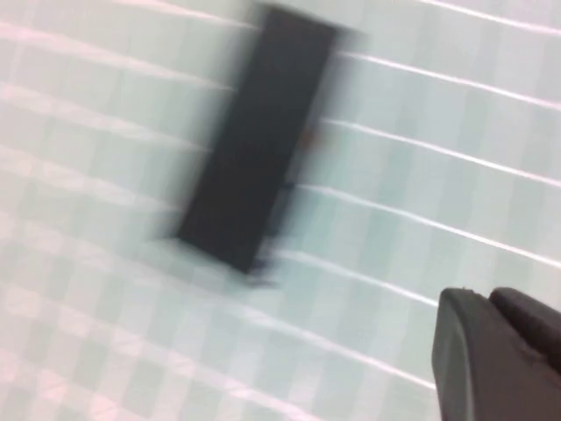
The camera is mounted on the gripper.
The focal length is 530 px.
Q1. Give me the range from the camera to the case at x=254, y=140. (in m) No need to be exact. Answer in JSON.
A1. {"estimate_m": 0.32}

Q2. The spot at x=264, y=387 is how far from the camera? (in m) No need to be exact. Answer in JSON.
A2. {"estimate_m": 0.34}

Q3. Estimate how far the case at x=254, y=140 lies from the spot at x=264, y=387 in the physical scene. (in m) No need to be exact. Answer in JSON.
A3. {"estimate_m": 0.16}

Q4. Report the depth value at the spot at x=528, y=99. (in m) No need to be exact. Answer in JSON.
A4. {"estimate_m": 0.33}

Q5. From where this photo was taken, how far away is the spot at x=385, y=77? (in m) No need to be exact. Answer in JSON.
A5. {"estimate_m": 0.35}

